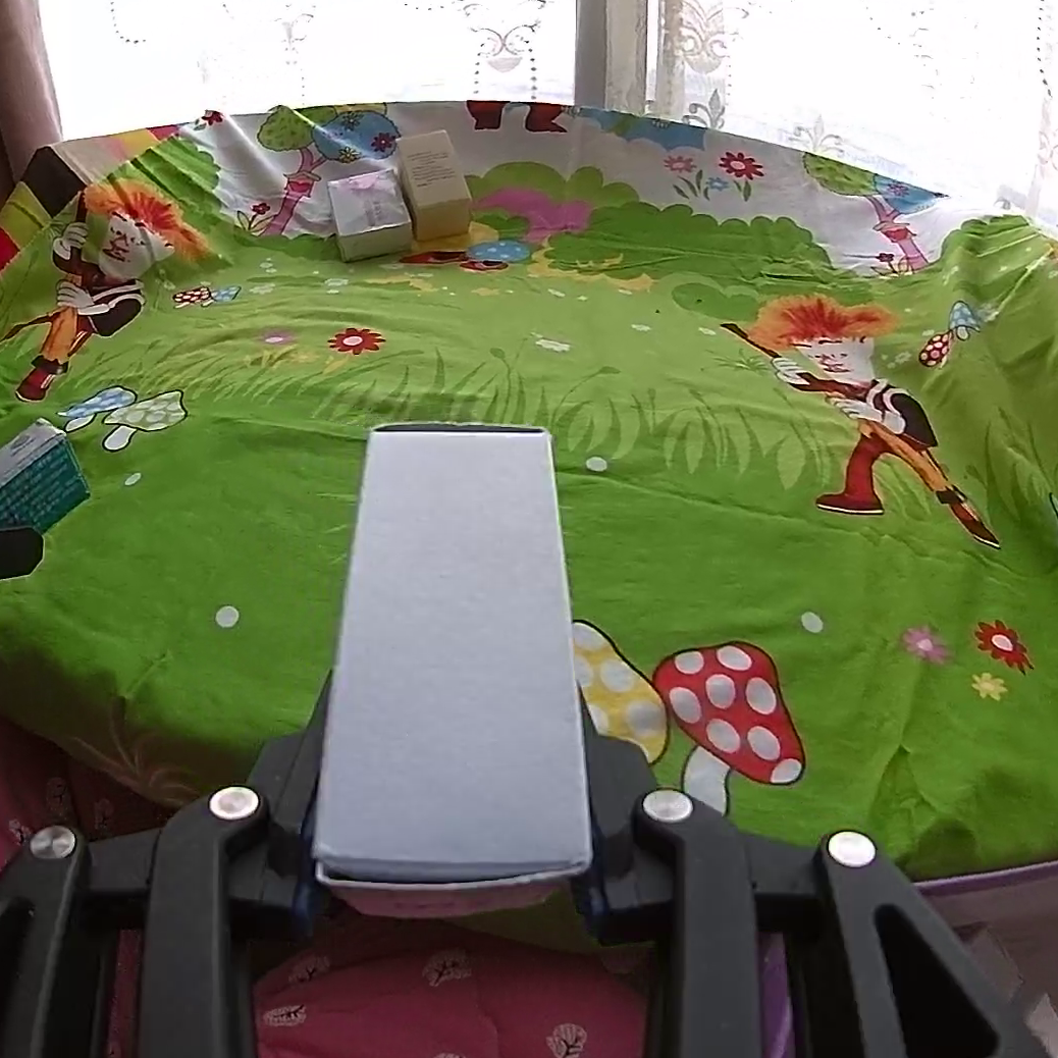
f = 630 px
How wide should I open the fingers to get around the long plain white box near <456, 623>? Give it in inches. 1.4 inches
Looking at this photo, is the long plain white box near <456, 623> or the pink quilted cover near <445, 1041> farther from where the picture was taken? the pink quilted cover
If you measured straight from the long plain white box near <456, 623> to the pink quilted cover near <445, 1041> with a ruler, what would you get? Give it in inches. 6.8 inches
